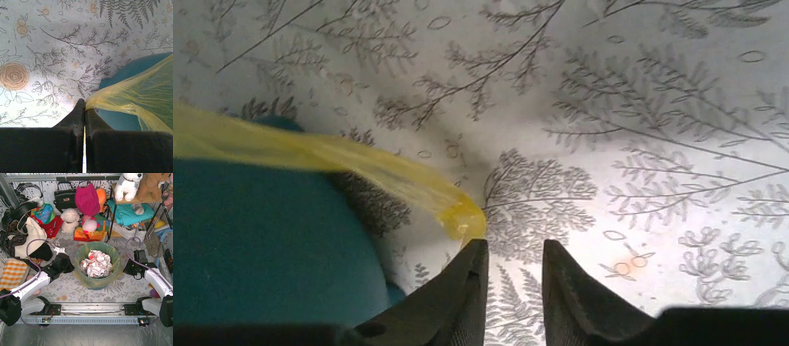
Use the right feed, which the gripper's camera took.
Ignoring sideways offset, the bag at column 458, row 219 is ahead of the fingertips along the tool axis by 4.6 centimeters.
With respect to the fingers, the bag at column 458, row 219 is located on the left.
